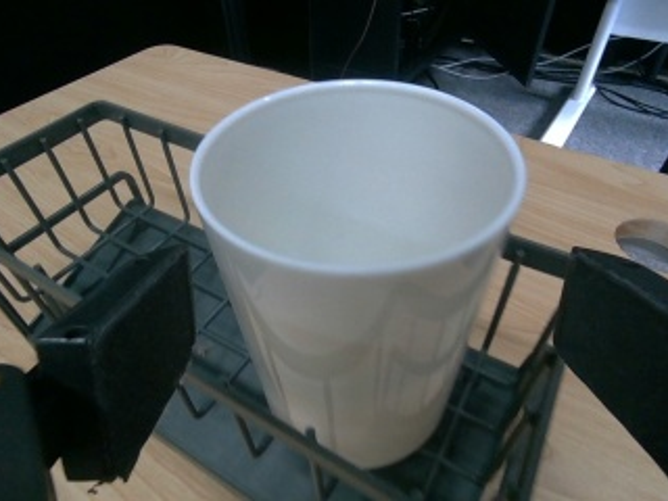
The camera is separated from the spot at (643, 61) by 1665 millimetres.
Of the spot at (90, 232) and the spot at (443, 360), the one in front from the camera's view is the spot at (443, 360).
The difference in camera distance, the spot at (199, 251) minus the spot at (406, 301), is 156 millimetres.
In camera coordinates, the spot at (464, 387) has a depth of 177 millimetres.
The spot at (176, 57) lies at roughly 521 millimetres from the camera.
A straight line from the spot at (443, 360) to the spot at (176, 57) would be 523 millimetres long.
